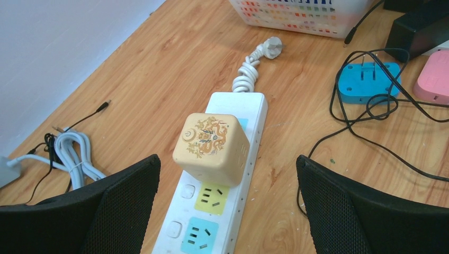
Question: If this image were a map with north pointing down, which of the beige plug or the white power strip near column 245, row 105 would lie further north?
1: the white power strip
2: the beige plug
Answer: 2

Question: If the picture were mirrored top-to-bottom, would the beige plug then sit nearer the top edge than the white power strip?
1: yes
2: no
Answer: 1

